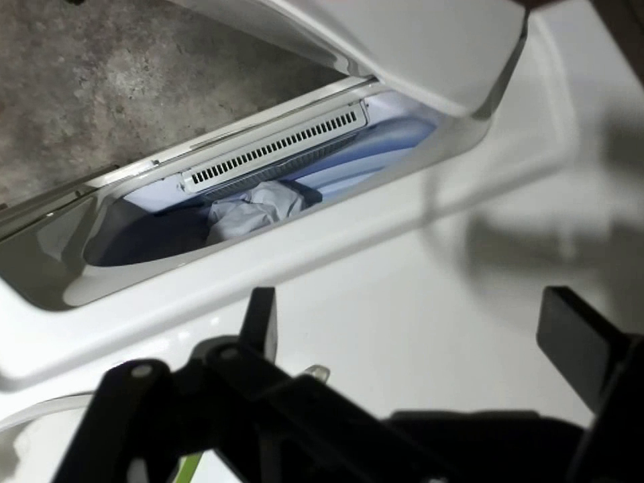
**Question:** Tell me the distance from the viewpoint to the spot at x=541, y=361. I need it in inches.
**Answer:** 17in.

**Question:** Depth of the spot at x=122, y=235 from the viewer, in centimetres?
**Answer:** 74cm.

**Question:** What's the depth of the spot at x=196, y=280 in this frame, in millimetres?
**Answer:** 415mm.

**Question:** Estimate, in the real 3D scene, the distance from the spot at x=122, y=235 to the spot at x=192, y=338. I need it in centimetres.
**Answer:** 40cm.

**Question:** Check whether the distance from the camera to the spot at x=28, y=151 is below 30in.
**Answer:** No.

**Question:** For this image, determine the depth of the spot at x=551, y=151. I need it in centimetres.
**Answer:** 41cm.

